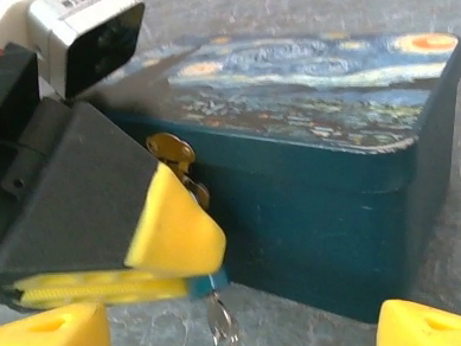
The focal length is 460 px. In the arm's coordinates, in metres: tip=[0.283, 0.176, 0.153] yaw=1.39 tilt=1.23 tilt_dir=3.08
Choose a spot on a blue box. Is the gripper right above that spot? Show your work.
Blue box: pixel (332, 141)
Spot straight below the gripper: below the picture
Gap right in the picture ≈ 0.023 m
Gap up in the picture ≈ 0.064 m
Picture right, in the arm's axes = (cos(yaw), sin(yaw)) = (cos(1.39), sin(1.39)) = (0.180, 0.984)
Picture up, in the arm's axes = (-sin(yaw), cos(yaw)) = (-0.984, 0.180)
Move = gap right × picture right + gap up × picture up = 0.023 × (0.180, 0.984) + 0.064 × (-0.984, 0.180) = (-0.059, 0.034) m
Target = tip + move = (0.283, 0.176) + (-0.059, 0.034) = (0.224, 0.210) m
Distance to move = √((-0.059)² + 0.034²) = 0.068 m
Lined up (within 0.02 m)? 0.068 ≥ 0.02, so no
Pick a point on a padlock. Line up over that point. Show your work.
Padlock: pixel (203, 281)
Spot straight below the gripper: below the picture
Gap right in the picture ≈ -0.032 m
Gap up in the picture ≈ 0.040 m
Picture right, in the arm's axes = (cos(yaw), sin(yaw)) = (cos(1.39), sin(1.39)) = (0.180, 0.984)
Picture up, in the arm's axes = (-sin(yaw), cos(yaw)) = (-0.984, 0.180)
Move = gap right × picture right + gap up × picture up = -0.032 × (0.180, 0.984) + 0.040 × (-0.984, 0.180) = (-0.045, -0.024) m
Target = tip + move = (0.283, 0.176) + (-0.045, -0.024) = (0.238, 0.152) m
Distance to move = √((-0.045)² + (-0.024)²) = 0.051 m
Lined up to begin with (within 0.02 m)? 0.051 ≥ 0.02, so no
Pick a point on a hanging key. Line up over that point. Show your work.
Hanging key: pixel (222, 324)
Spot straight below the gripper: below the picture
Gap right in the picture ≈ -0.057 m
Gap up in the picture ≈ 0.060 m
Picture right, in the arm's axes = (cos(yaw), sin(yaw)) = (cos(1.39), sin(1.39)) = (0.180, 0.984)
Picture up, in the arm's axes = (-sin(yaw), cos(yaw)) = (-0.984, 0.180)
Move = gap right × picture right + gap up × picture up = -0.057 × (0.180, 0.984) + 0.060 × (-0.984, 0.180) = (-0.069, -0.045) m
Target = tip + move = (0.283, 0.176) + (-0.069, -0.045) = (0.214, 0.131) m
Distance to move = √((-0.069)² + (-0.045)²) = 0.082 m
Lined up to begin with (within 0.02 m)? 0.082 ≥ 0.02, so no
